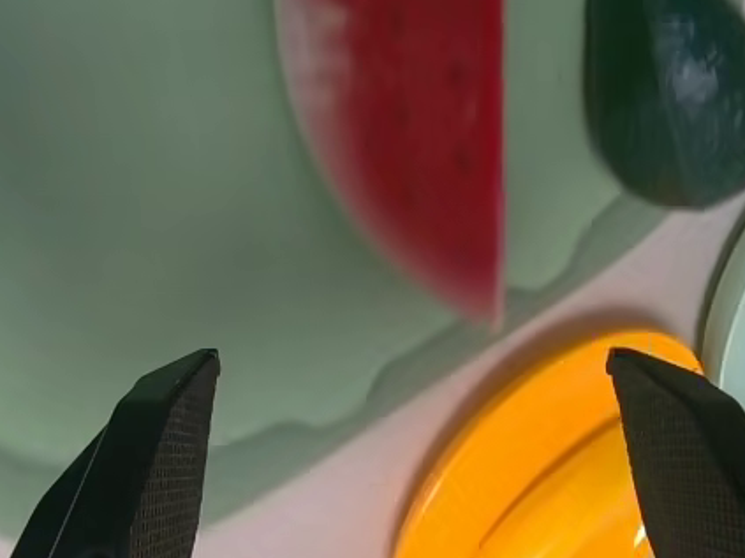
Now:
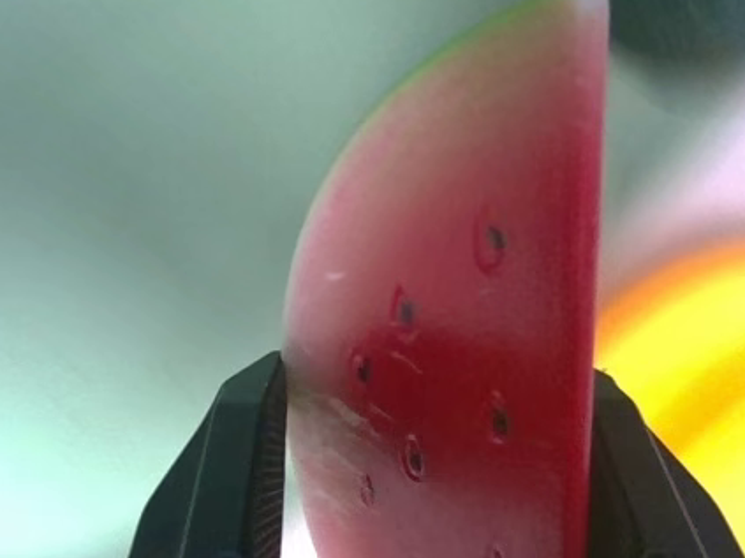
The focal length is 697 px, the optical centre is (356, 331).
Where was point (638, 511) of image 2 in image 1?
on the gripper
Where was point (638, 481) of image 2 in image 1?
on the gripper
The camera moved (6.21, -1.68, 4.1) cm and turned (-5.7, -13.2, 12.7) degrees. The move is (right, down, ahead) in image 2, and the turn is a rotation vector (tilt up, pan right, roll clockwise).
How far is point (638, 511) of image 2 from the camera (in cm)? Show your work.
In image 1: it moves with the camera, so can't triangulate
Depth by eye: about 8.1 cm
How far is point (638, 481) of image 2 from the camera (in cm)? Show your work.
In image 1: it moves with the camera, so can't triangulate
Depth by eye: about 8.6 cm
